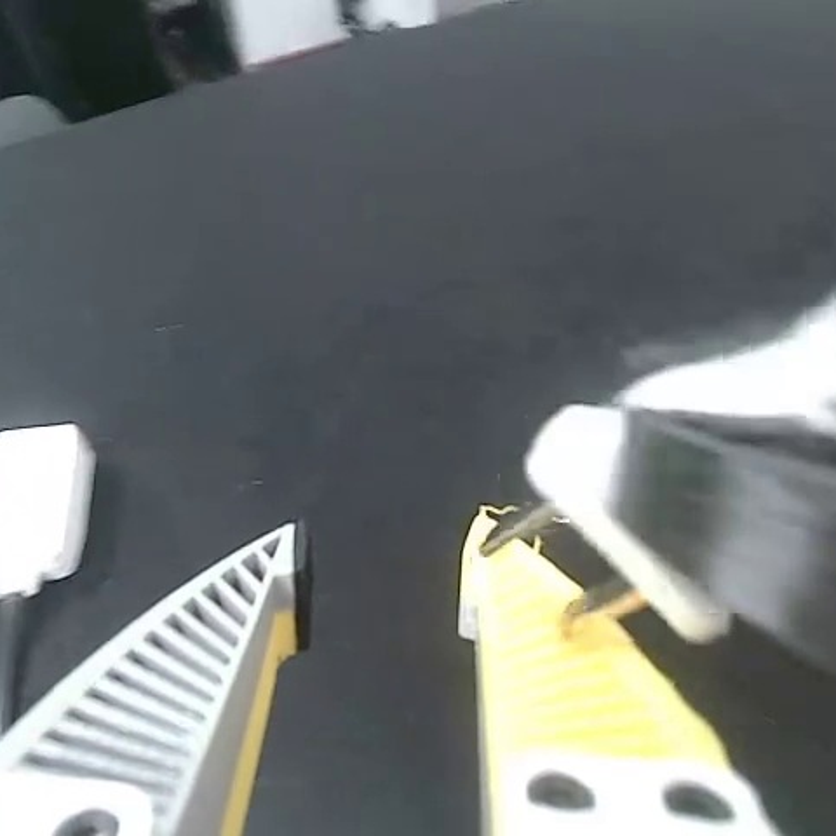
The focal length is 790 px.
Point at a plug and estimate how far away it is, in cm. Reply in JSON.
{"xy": [598, 504], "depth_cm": 9.1}
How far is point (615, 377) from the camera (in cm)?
30.5
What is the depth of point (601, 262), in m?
0.349
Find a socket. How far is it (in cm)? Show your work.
Position in the image: (30, 504)
Edge pixels: (19, 595), (38, 425)
Apparent size = sqrt((38 - 19)^2 + (595 - 425)^2) = 171 px
True size ≈ 5.9 cm
Distance from the camera = focal length * true size / apparent size = 790 * 5.9 / 171 = 27.3 cm
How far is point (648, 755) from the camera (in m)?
0.080
